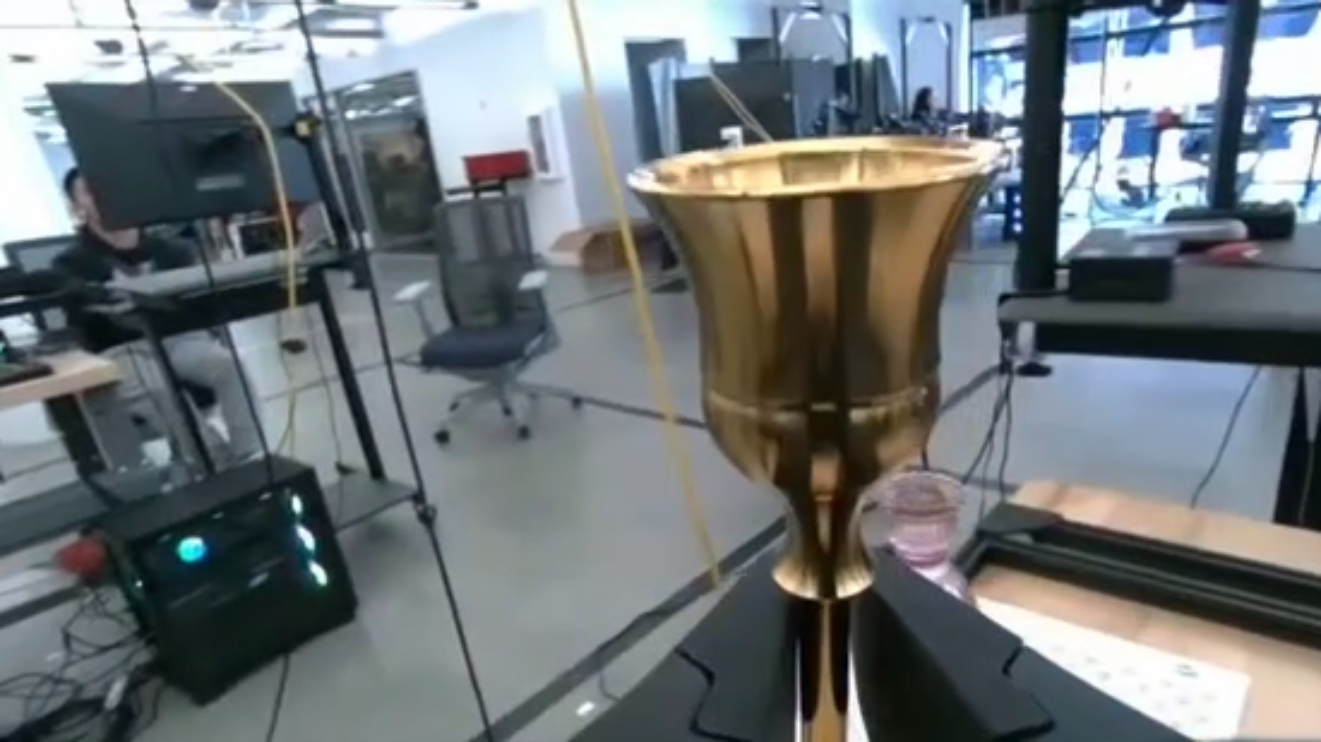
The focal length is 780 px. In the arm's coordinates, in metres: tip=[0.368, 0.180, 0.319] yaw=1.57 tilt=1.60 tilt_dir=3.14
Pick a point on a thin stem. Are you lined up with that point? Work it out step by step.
Thin stem: pixel (815, 685)
Spot straight below the gripper: (814, 575)
Gap right in the image ≈ -0.002 m
Gap up in the image ≈ -0.016 m
Image right, in the arm's axes = (cos(yaw), sin(yaw)) = (cos(1.57), sin(1.57)) = (0.001, 1.000)
Image up, in the arm's axes = (-sin(yaw), cos(yaw)) = (-1.000, 0.001)
Move = gap right × image right + gap up × image up = -0.002 × (0.001, 1.000) + (-0.016) × (-1.000, 0.001) = (0.016, -0.002) m
Target = tip + move = (0.368, 0.180) + (0.016, -0.002) = (0.384, 0.178) m
Length of the move = √(0.016² + (-0.002)²) = 0.016 m
Lined up (within 0.02 m)? 0.016 < 0.02, so yes
